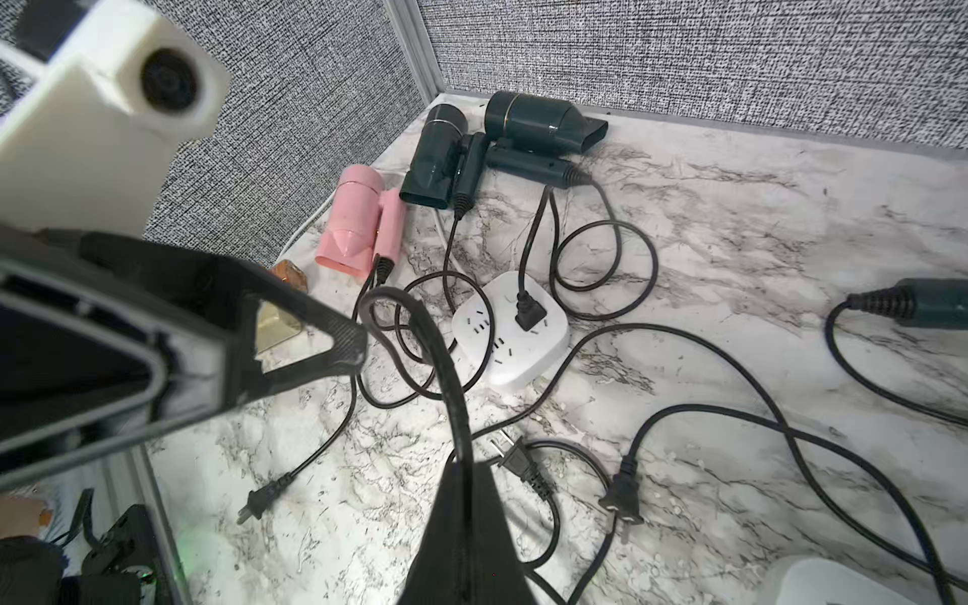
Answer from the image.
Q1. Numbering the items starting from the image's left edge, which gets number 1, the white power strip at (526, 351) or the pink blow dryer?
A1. the pink blow dryer

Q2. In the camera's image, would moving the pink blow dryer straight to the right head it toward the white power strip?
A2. yes

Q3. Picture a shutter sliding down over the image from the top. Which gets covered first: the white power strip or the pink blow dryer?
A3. the pink blow dryer

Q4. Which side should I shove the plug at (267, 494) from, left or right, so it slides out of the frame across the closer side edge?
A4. right

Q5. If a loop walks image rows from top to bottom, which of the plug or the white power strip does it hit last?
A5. the plug

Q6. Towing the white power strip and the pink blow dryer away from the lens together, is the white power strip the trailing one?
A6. yes

